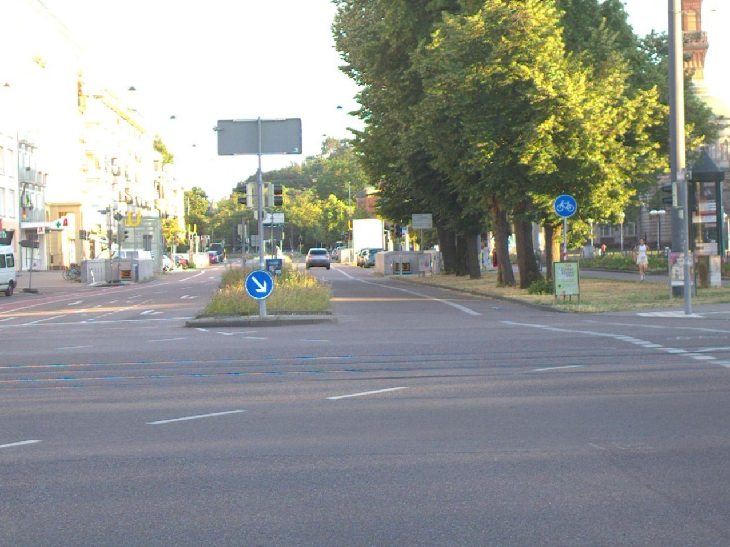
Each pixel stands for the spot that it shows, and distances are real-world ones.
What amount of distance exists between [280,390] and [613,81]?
1624 inches

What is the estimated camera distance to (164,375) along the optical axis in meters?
24.2

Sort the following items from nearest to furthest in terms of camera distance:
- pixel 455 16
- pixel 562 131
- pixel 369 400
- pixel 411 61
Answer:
pixel 369 400
pixel 562 131
pixel 455 16
pixel 411 61

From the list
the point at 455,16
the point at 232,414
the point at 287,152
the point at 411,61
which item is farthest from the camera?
the point at 411,61

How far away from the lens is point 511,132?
196ft

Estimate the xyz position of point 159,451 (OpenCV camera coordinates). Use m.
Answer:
(-1.60, 1.39, 15.26)

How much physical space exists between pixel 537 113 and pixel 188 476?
4619cm

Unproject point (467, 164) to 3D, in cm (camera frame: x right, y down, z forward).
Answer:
(385, -410, 7402)

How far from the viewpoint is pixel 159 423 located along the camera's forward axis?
17.6 meters

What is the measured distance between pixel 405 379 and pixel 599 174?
119ft

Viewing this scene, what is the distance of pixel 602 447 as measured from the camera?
15462 mm

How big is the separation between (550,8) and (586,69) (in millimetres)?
3141

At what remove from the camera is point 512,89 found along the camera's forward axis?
2376 inches

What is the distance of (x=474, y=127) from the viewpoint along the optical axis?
64.1 m

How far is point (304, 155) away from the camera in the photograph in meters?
46.2

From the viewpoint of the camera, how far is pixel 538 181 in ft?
200

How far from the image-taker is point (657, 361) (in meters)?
24.4

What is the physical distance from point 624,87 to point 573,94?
140 inches

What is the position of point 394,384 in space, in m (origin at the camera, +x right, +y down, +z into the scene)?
(0.32, 1.22, 21.61)

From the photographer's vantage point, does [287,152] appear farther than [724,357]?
Yes

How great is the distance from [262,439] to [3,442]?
2.15 metres

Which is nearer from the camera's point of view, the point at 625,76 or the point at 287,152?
the point at 287,152
